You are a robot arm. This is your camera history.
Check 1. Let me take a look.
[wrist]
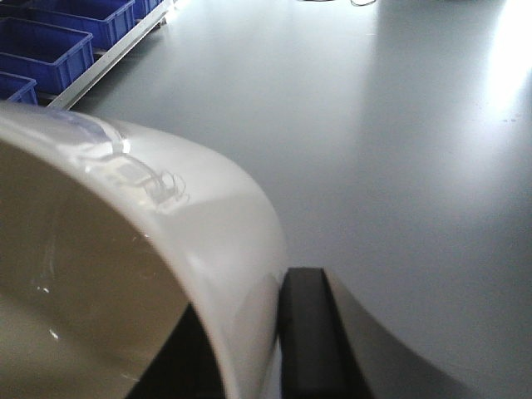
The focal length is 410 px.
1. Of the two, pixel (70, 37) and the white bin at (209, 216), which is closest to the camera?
the white bin at (209, 216)
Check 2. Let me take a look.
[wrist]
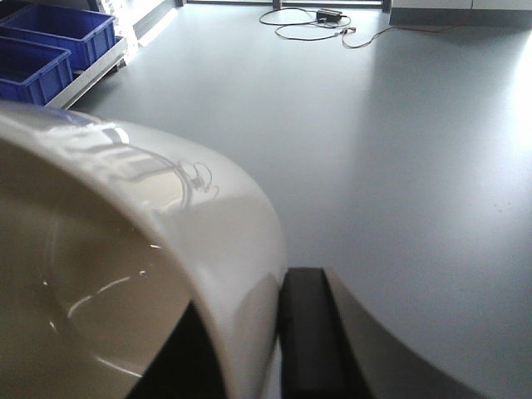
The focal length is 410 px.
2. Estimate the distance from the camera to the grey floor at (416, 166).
1.65 meters
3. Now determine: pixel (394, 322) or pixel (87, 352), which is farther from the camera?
pixel (394, 322)
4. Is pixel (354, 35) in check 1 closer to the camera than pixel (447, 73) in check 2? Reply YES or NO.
NO
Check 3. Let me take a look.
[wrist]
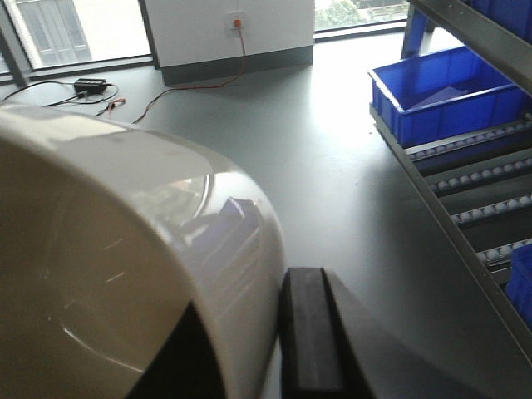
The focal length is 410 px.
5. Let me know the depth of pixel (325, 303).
0.10 meters
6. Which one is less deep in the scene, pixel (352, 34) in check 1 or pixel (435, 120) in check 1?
pixel (435, 120) in check 1
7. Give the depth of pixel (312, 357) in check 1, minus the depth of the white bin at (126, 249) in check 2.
-0.09 meters
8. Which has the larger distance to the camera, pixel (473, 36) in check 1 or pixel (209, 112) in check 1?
pixel (473, 36) in check 1
